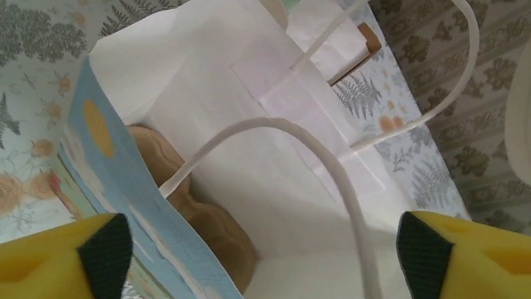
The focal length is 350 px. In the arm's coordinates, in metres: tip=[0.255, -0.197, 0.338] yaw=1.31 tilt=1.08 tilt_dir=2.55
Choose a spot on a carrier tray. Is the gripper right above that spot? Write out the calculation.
Carrier tray: pixel (210, 233)
Where the gripper would land: (91, 283)
Offset right in the image ≈ 0.104 m
Offset up in the image ≈ 0.049 m
Image right, in the arm's axes = (cos(yaw), sin(yaw)) = (cos(1.31), sin(1.31)) = (0.258, 0.966)
Image up, in the arm's axes = (-sin(yaw), cos(yaw)) = (-0.966, 0.258)
Move = offset right * image right + offset up * image up = 0.104 * (0.258, 0.966) + 0.049 * (-0.966, 0.258) = (-0.021, 0.113) m
Goal = tip + move = (0.255, -0.197) + (-0.021, 0.113) = (0.234, -0.084) m
Distance to move = sqrt((-0.021)^2 + 0.113^2) = 0.115 m
Lined up (within 0.02 m)? 0.115 >= 0.02, so no
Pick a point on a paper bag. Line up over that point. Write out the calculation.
Paper bag: pixel (204, 69)
Where the gripper would land: (91, 283)
Offset right in the image ≈ 0.026 m
Offset up in the image ≈ 0.143 m
Image right, in the arm's axes = (cos(yaw), sin(yaw)) = (cos(1.31), sin(1.31)) = (0.258, 0.966)
Image up, in the arm's axes = (-sin(yaw), cos(yaw)) = (-0.966, 0.258)
Move = offset right * image right + offset up * image up = 0.026 * (0.258, 0.966) + 0.143 * (-0.966, 0.258) = (-0.131, 0.062) m
Goal = tip + move = (0.255, -0.197) + (-0.131, 0.062) = (0.124, -0.135) m
Distance to move = sqrt((-0.131)^2 + 0.062^2) = 0.145 m
Lined up to begin with (within 0.02 m)? 0.145 >= 0.02, so no
